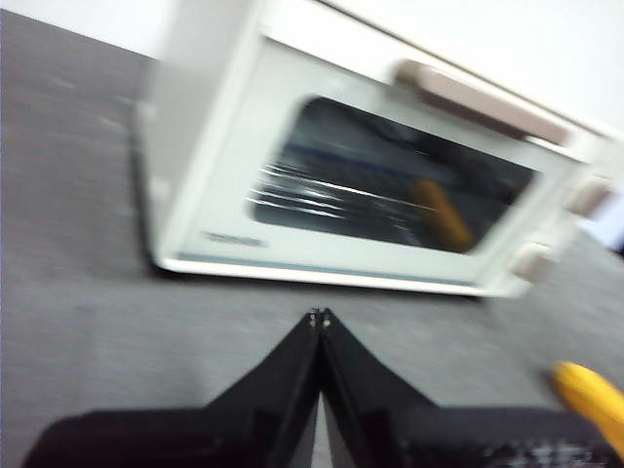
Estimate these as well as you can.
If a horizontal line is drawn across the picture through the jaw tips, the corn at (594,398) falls below it.
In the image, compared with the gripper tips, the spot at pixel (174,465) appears lower.
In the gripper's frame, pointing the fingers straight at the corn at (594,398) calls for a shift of 9.1 in to the right and 7.5 in down.
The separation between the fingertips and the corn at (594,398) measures 14.1 in.
